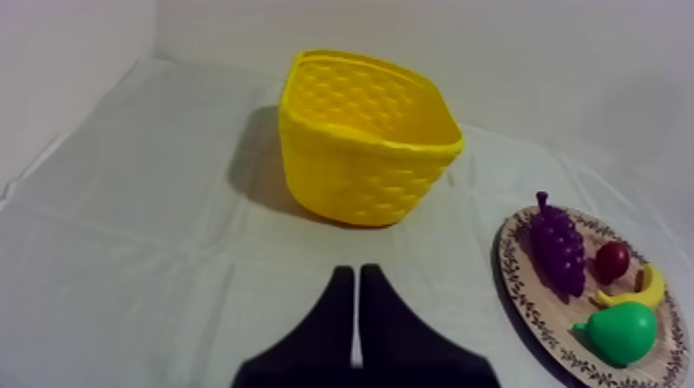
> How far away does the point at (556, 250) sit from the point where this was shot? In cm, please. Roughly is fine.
Roughly 42 centimetres
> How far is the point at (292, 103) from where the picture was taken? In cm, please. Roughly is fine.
Roughly 48 centimetres
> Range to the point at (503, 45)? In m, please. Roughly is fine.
Roughly 0.62 metres
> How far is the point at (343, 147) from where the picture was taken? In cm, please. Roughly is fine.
Roughly 35 centimetres
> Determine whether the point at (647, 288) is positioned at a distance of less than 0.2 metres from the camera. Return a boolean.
False
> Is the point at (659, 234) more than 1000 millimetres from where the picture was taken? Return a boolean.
False
